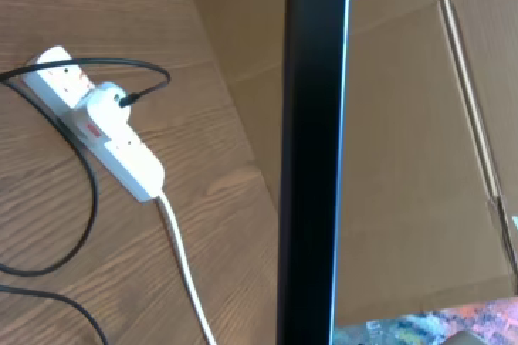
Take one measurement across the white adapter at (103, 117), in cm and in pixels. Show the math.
Real size ≈ 18.3 cm
Endpoints: (54, 68), (164, 178)
Size in pixels = √((164 - 54)² + (178 - 68)²) = 156 px
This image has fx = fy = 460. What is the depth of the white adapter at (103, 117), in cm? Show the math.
Distance from the camera = focal length × real size / size in pixels = 460 × 18.3 / 156 = 54.0 cm
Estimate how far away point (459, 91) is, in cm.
85.5
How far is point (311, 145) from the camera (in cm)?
6.7
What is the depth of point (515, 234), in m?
0.917
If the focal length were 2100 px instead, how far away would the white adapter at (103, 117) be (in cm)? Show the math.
Distance from the camera = focal length × real size / size in pixels = 2100 × 18.3 / 156 = 246.3 cm
